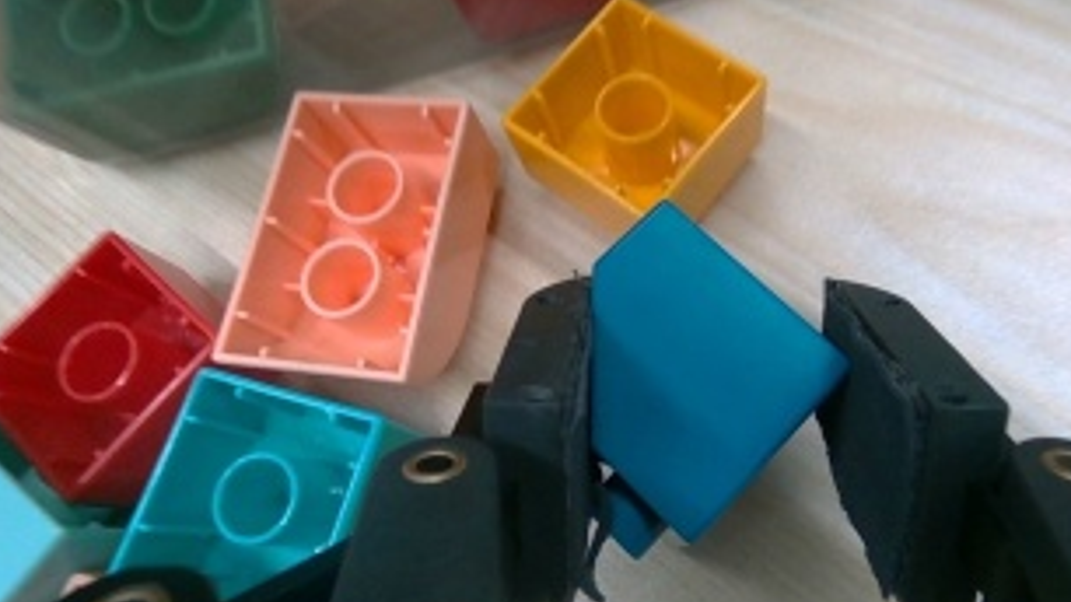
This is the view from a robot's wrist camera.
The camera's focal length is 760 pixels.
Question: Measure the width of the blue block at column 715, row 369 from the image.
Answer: Approx. 2.8 cm.

